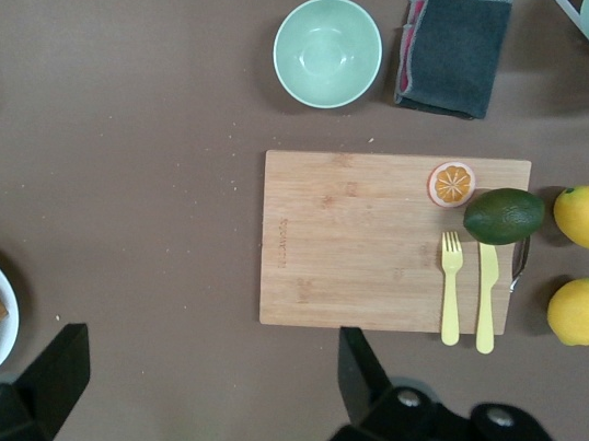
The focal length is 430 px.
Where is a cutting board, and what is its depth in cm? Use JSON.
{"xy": [351, 245], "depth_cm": 54.9}
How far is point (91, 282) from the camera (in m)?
0.598
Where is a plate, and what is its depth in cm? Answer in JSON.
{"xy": [7, 302], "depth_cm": 58.2}
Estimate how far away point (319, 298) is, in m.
0.567
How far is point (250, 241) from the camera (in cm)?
57.2
